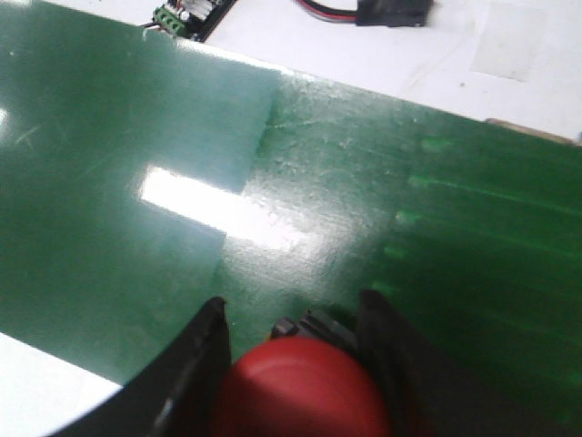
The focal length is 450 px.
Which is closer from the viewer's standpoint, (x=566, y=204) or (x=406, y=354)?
(x=406, y=354)

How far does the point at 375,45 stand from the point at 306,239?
13.5cm

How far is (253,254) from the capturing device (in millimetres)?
185

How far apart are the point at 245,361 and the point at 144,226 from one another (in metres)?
0.114

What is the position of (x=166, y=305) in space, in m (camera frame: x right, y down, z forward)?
(-0.051, 0.041, 0.189)

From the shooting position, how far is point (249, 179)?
0.188 metres

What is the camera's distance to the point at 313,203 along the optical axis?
18.3cm

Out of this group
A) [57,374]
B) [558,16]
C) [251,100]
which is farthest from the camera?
[57,374]

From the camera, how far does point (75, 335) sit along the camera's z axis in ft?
0.637

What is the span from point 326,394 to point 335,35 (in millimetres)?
221

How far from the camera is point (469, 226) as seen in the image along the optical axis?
172mm

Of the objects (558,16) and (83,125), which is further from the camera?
(558,16)

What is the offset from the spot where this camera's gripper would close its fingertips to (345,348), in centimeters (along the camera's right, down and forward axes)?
(1.3, 0.7, 0.9)

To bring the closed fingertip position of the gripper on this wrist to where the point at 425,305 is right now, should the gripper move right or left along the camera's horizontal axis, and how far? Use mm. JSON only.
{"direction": "right", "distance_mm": 49}

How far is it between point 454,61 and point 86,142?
0.194 metres

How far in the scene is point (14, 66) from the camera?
0.212 m

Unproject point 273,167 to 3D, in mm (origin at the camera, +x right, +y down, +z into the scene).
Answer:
(-6, -17, 187)

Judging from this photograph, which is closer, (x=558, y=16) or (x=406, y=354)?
(x=406, y=354)

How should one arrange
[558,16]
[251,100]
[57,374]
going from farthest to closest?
[57,374] → [558,16] → [251,100]

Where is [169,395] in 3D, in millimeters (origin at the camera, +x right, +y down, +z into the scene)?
(-19, 30, 73)

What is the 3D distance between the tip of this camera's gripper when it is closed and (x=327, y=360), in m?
0.025

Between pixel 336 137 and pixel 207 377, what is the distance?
118mm

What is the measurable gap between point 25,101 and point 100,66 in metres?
0.040

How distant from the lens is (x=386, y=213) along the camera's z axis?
0.583ft

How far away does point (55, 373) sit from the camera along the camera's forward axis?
26.9cm

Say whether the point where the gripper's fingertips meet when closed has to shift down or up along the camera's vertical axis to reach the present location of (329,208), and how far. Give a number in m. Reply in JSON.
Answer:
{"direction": "up", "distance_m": 0.032}

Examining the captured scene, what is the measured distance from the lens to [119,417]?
67mm
